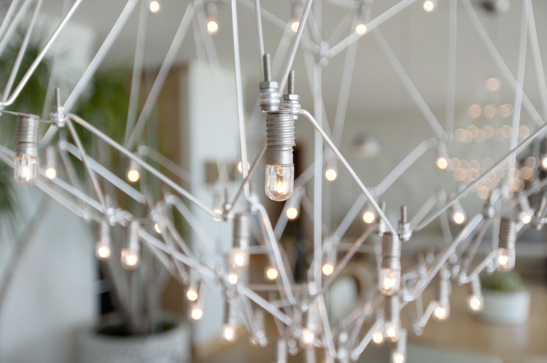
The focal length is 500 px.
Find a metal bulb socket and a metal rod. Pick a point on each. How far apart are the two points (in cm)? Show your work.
Metal bulb socket: pixel (27, 149), depth ≈ 44.1 cm
Metal rod: pixel (143, 164), depth ≈ 42.3 cm
Offset across the image ≈ 10.9 cm
Depth offset = 44.1 - 42.3 = 1.8 cm
Total distance = sqrt(offset across the image^2 + depth offset^2) = sqrt(10.9^2 + 1.8^2) = 11.0 cm
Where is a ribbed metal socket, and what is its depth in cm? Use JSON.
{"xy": [279, 137], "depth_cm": 33.3}
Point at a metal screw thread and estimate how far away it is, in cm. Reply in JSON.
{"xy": [27, 135], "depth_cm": 44.0}
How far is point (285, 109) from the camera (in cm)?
33.7
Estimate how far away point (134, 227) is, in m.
0.565
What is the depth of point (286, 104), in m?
0.341
